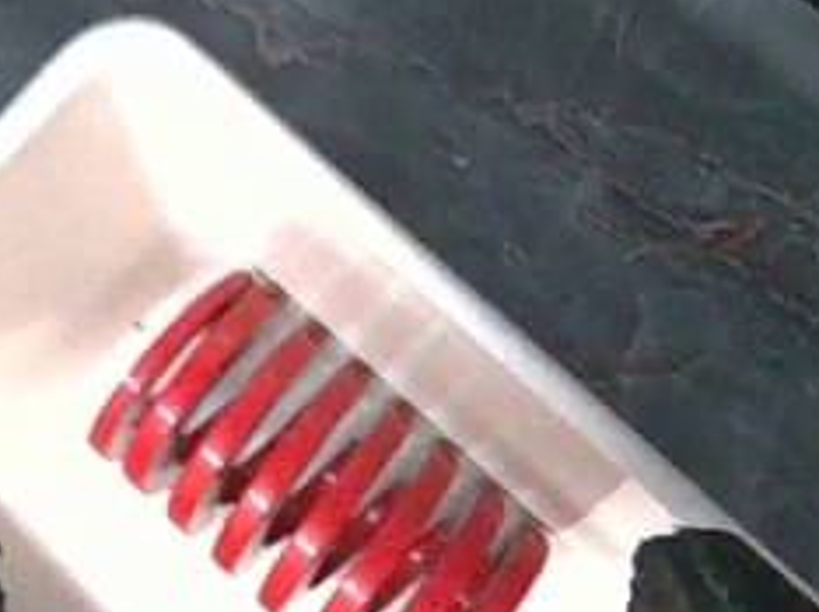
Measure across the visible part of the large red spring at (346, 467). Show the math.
True size ≈ 2.3 cm
Endpoints: (270, 548), (408, 404)
Size in pixels = √((408 - 270)² + (548 - 404)²) = 199 px
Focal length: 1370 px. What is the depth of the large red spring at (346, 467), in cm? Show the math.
Distance from the camera = focal length × true size / size in pixels = 1370 × 2.3 / 199 = 15.8 cm
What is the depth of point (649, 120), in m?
0.194
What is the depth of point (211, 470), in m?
0.150
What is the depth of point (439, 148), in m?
0.195
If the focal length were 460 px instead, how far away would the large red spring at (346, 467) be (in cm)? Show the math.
Distance from the camera = focal length × true size / size in pixels = 460 × 2.3 / 199 = 5.3 cm
